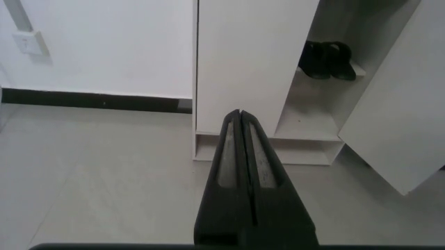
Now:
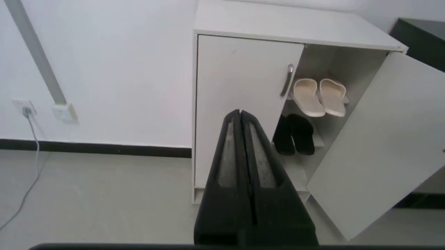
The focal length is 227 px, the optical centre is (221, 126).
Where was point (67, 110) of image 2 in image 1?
[35, 39]
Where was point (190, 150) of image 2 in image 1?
[190, 103]
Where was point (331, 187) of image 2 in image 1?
[379, 125]
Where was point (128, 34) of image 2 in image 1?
out of view
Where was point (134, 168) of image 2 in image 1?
[121, 123]
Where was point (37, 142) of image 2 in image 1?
[1, 90]
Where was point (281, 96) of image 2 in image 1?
out of view
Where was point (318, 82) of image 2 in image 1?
out of view
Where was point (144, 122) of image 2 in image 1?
[134, 60]
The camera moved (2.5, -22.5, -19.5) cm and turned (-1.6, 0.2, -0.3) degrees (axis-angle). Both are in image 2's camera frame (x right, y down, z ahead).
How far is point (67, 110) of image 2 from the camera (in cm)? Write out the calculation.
Same point in image 1: (35, 39)
Lens distortion: small
Without the rotation = (35, 39) rotated by (1.6, -0.2, 0.3) degrees = (32, 30)
Parallax in y = 30 - 110 = -80 px
Pixels from centre = 30 - 126 = -96 px
Depth = (focal length * move down - pixels from centre * move ahead) / parallax = (227 * (-22.5) - (-96) * (-19.5)) / (-80) = (-5107.5 - 1872) / (-80) = -6979.5 / (-80) = 87.2 cm
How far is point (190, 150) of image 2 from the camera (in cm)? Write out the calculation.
Same point in image 1: (190, 103)
Lens distortion: small
Without the rotation = (190, 103) rotated by (1.6, -0.2, 0.3) degrees = (189, 96)
Parallax in y = 96 - 150 = -54 px
Pixels from centre = 96 - 126 = -30 px
Depth = (focal length * move down - pixels from centre * move ahead) / parallax = (227 * (-22.5) - (-30) * (-19.5)) / (-54) = (-5107.5 - 585) / (-54) = -5692.5 / (-54) = 105.4 cm
